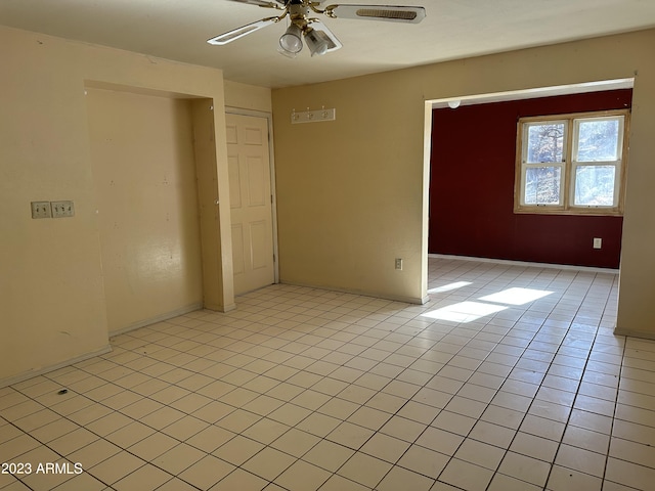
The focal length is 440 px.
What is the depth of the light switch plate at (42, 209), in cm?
303.3
